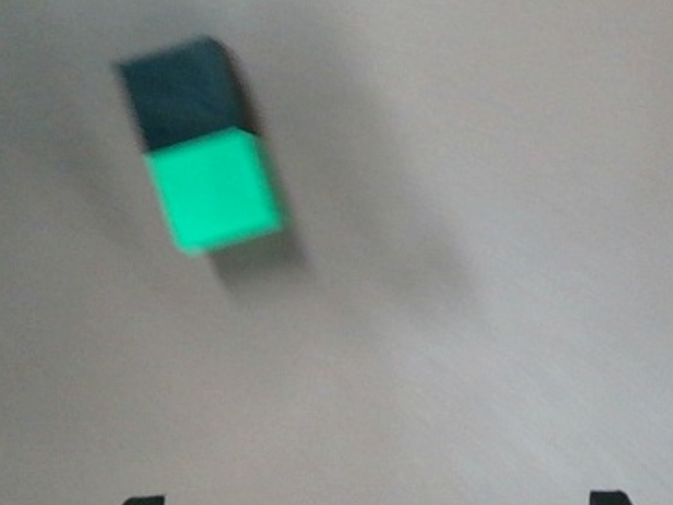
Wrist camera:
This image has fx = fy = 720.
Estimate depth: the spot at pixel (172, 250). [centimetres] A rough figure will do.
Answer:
Around 29 centimetres
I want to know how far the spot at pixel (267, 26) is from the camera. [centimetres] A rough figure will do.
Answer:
Around 28 centimetres
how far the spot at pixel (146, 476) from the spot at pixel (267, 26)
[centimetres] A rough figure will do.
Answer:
Around 19 centimetres
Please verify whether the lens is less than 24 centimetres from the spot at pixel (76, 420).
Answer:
No
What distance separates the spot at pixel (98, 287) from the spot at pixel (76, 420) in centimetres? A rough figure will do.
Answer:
Around 6 centimetres
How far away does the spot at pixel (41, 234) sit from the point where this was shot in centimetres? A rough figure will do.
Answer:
Around 30 centimetres
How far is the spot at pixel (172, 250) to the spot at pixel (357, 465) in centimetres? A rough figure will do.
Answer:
Around 11 centimetres
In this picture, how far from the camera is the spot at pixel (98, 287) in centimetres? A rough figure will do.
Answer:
Around 30 centimetres
